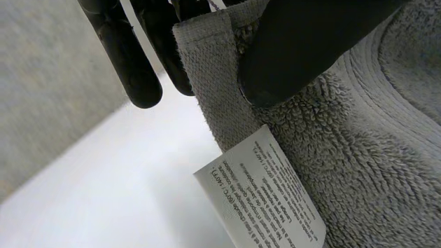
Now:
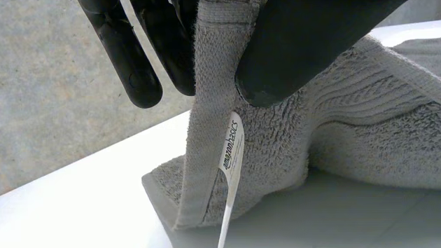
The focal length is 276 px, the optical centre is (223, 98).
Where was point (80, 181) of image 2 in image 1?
[82, 170]
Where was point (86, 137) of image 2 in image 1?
[73, 120]
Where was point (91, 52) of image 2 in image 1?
[45, 26]
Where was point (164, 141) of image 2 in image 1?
[158, 108]
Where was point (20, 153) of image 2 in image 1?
[9, 155]
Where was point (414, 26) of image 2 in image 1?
out of view
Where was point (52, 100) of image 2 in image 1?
[21, 92]
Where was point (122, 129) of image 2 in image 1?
[109, 102]
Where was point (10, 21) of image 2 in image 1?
out of view
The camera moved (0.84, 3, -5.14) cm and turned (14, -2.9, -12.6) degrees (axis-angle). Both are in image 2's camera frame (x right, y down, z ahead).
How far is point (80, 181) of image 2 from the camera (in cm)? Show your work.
Match in image 1: (82, 170)
Lens distortion: small
Without the rotation = (82, 170) rotated by (-14, 2.9, 12.6) degrees = (68, 210)
Shift in y = 210 - 181 = 29 px
Pixels from centre = 210 - 98 = 112 px
Depth = (focal length × move down - pixels from centre × move ahead) / shift = (276 × 3 - 112 × (-5.14)) / 29 = (828 - (-575.68)) / 29 = 1403.68 / 29 = 48.4 cm
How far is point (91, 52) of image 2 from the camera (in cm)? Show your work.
Match in image 1: (45, 26)
Lens distortion: small
Without the rotation = (45, 26) rotated by (-14, 2.9, 12.6) degrees = (83, 63)
Shift in y = 63 - 52 = 11 px
Pixels from centre = 63 - 98 = -35 px
Depth = (focal length × move down - pixels from centre × move ahead) / shift = (276 × 3 - (-35) × (-5.14)) / 11 = (828 - 179.9) / 11 = 648.1 / 11 = 58.9 cm
